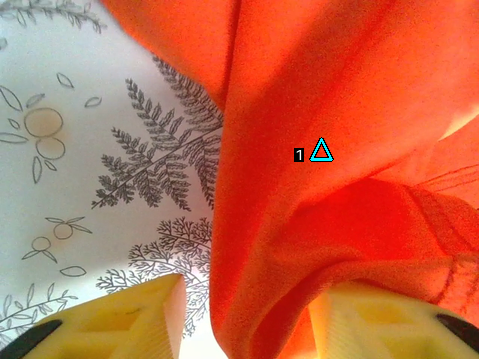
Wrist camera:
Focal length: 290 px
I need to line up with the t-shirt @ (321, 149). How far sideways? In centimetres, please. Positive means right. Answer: +2.9
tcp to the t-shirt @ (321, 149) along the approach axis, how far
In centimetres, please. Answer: 3.9
